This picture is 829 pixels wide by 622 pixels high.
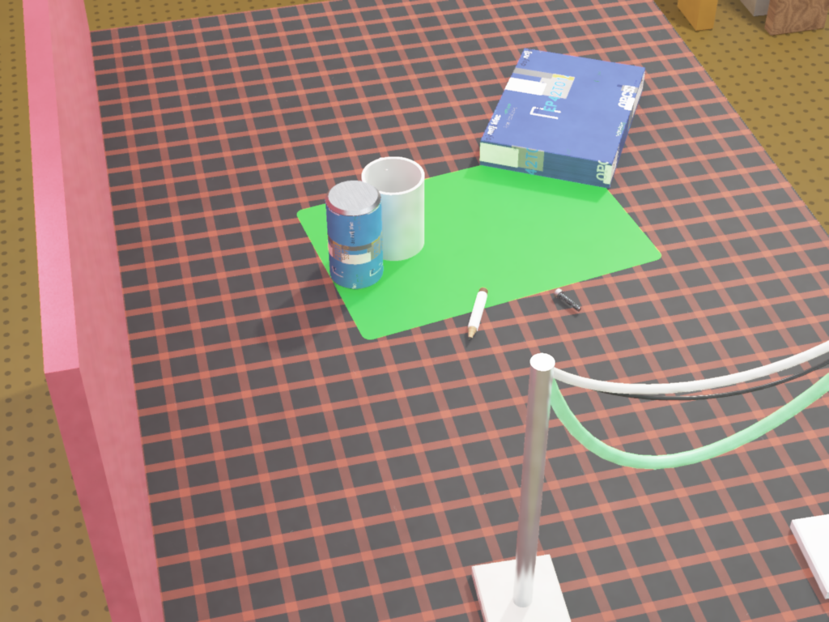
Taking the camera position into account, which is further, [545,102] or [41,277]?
[545,102]

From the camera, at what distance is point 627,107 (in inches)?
72.62

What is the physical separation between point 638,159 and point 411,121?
323 mm

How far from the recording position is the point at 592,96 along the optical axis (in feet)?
6.116

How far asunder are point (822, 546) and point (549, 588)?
27.8cm

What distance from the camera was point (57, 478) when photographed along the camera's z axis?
2.326 m

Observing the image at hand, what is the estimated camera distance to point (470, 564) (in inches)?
52.28

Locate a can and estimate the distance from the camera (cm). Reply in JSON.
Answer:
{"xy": [354, 234], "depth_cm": 156.8}

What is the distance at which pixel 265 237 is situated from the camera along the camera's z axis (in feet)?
5.597

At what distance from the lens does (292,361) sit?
1540mm

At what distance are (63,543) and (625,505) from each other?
3.855 feet

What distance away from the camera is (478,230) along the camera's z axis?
1715 millimetres

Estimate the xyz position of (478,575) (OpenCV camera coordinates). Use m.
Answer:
(0.063, 0.257, 1.300)

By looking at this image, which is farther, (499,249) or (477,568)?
(499,249)

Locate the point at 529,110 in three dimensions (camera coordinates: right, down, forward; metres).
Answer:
(0.158, -0.276, 1.840)

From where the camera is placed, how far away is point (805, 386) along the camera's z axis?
1.507m

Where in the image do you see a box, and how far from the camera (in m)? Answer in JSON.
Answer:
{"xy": [563, 117], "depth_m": 1.827}

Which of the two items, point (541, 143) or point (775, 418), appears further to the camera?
point (541, 143)

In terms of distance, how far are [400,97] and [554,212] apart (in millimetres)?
338
